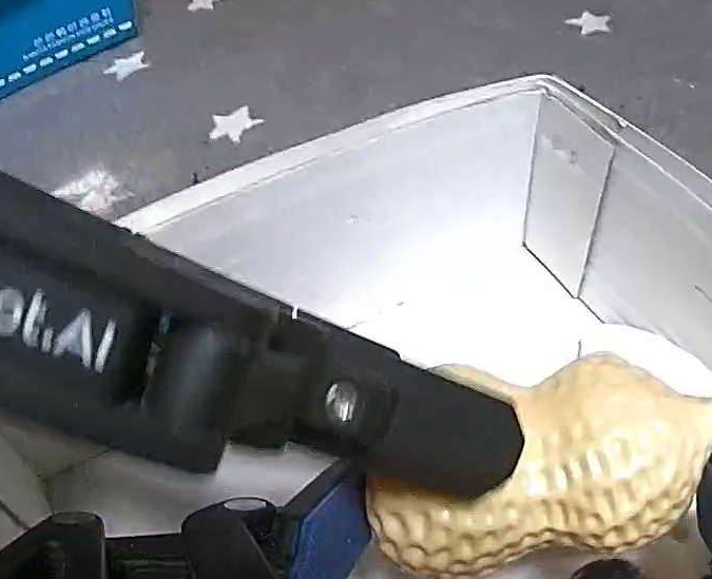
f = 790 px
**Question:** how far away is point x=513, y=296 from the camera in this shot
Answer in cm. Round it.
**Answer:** Close to 25cm.

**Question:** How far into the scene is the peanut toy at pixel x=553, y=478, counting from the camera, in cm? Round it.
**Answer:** Close to 13cm.

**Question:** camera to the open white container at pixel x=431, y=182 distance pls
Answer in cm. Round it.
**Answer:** 22cm from the camera.

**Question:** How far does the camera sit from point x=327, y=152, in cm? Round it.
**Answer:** Approximately 20cm.

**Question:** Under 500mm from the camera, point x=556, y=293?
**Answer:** yes

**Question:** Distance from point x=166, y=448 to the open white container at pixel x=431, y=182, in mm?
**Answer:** About 161mm apart.

